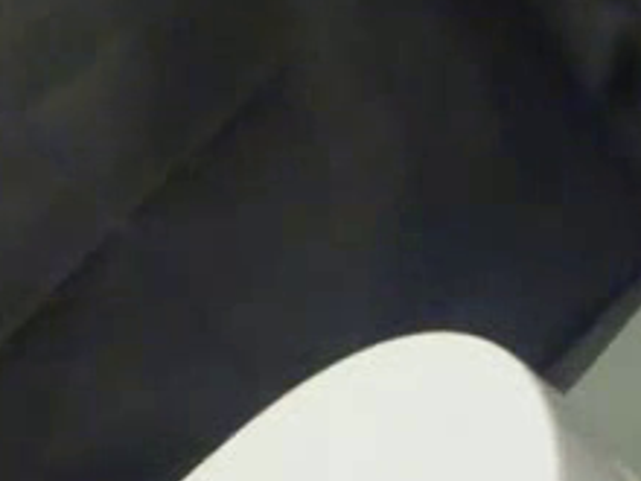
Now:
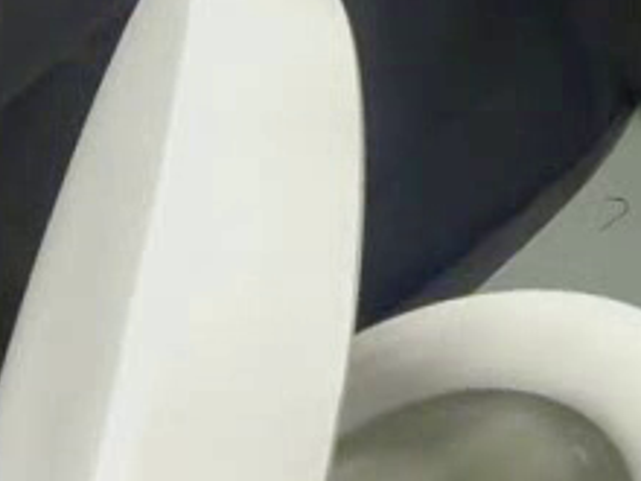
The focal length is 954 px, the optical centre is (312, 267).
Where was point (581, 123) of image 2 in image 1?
[640, 233]
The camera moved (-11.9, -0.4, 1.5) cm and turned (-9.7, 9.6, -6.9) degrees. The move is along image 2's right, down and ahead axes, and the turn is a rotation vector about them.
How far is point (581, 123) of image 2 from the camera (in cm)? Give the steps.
In image 1: (640, 233)
Lens distortion: too large to triangulate
Estimated depth ≈ 127.7 cm
